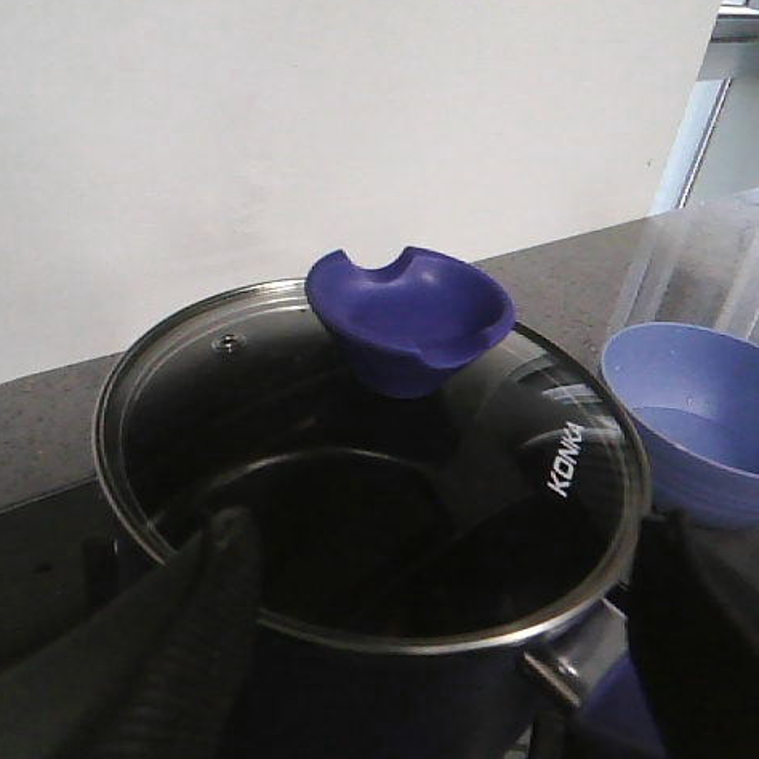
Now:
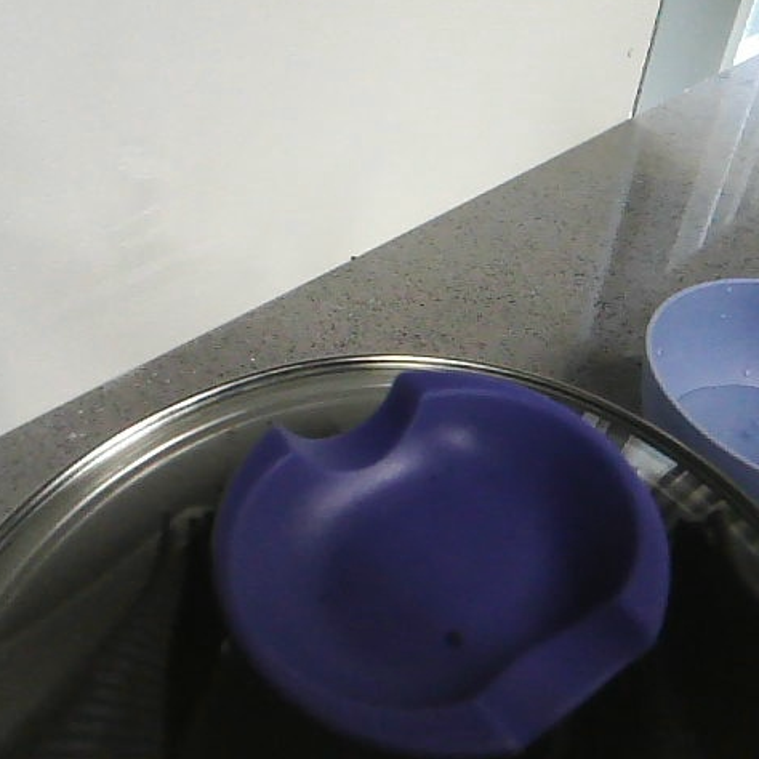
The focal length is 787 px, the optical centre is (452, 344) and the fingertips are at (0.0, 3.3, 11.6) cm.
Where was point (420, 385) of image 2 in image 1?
[414, 253]
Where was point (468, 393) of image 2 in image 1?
[437, 260]
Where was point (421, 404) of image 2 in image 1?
[413, 261]
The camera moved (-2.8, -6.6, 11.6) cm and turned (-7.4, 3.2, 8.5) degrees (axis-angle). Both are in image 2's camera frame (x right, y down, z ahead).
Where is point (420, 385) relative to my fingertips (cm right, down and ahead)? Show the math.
In image 1: (414, 253)
Lens distortion: small
With the camera's turn undone = (414, 253) rotated by (7.4, -3.2, -8.5) degrees = (347, 158)
Disparity in y = 158 − 385 = -227 px
Pixels from centre = 158 − 344 = -186 px
Depth = (focal length × move down − pixels from centre × move ahead) / disparity = (787 × (-6.6) − (-186) × 11.6) / (-227) = (-5194.2 − (-2157.6)) / (-227) = -3036.6 / (-227) = 13.4 cm
Right of the camera = (x − centre x) × depth / focal length = (420 − 452) × 13.4 / 787 = -0.5 cm
Down from the camera = (y − centre y) × depth / focal length = (385 − 344) × 13.4 / 787 = 0.7 cm
Offset = (right, down, depth) − fingertips = (-0.5, 0.7, 13.4) − (0.0, 3.3, 11.6) = (-0.5, -2.6, 1.8) cm
Between the fingers? no
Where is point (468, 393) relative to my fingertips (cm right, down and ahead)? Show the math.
In image 1: (437, 260)
Lens distortion: small
With the camera's turn undone = (437, 260) rotated by (7.4, -3.2, -8.5) degrees = (372, 162)
Disparity in y = 162 − 393 = -231 px
Pixels from centre = 162 − 344 = -182 px
Depth = (focal length × move down − pixels from centre × move ahead) / disparity = (787 × (-6.6) − (-182) × 11.6) / (-231) = (-5194.2 − (-2111.2)) / (-231) = -3083 / (-231) = 13.3 cm
Right of the camera = (x − centre x) × depth / focal length = (468 − 452) × 13.3 / 787 = 0.3 cm
Down from the camera = (y − centre y) × depth / focal length = (393 − 344) × 13.3 / 787 = 0.8 cm
Offset = (right, down, depth) − fingertips = (0.3, 0.8, 13.3) − (0.0, 3.3, 11.6) = (0.3, -2.5, 1.7) cm
Between the fingers? no
